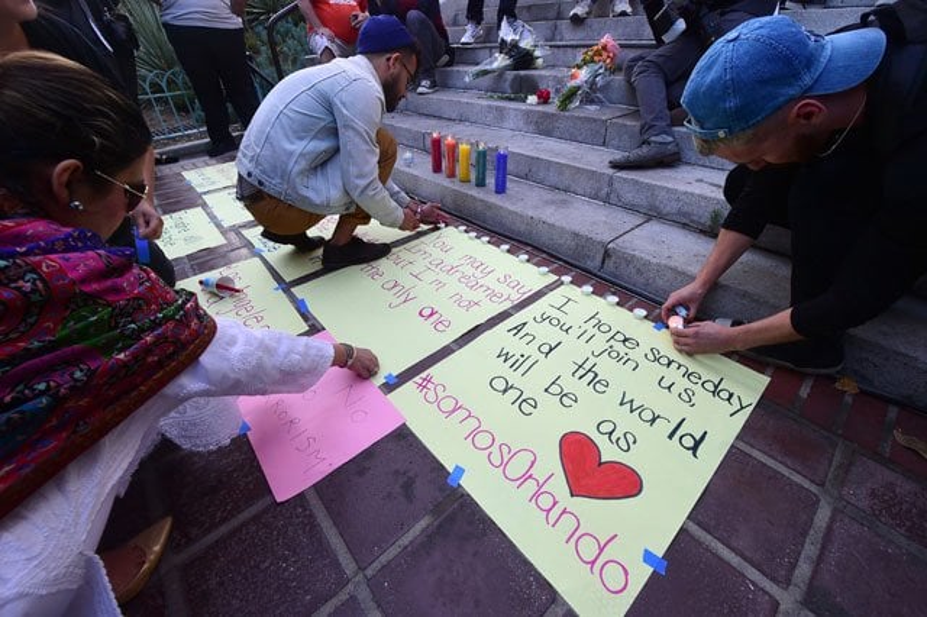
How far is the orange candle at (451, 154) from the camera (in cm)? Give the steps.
Edge pixels: (450, 135), (451, 178)
True size ≈ 30.2 cm
Size in pixels = √((451 - 450)² + (178 - 135)²) = 43 px
Focal length ≈ 400 px
Distance = focal length · true size / size in pixels = 400 · 30.2 / 43 = 280.9 cm
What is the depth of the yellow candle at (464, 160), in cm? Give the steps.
Edge pixels: (464, 142), (464, 182)
True size ≈ 27.8 cm
Size in pixels = 182 - 142 = 40 px
Distance = focal length · true size / size in pixels = 400 · 27.8 / 40 = 278.0 cm
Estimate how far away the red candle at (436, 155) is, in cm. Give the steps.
Edge pixels: (434, 131), (437, 173)
True size ≈ 30.3 cm
Size in pixels = √((437 - 434)² + (173 - 131)²) = 42 px
Distance = focal length · true size / size in pixels = 400 · 30.3 / 42 = 288.6 cm
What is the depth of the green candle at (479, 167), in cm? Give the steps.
Edge pixels: (481, 142), (479, 187)
True size ≈ 29.0 cm
Size in pixels = √((481 - 479)² + (187 - 142)²) = 45 px
Distance = focal length · true size / size in pixels = 400 · 29.0 / 45 = 257.8 cm
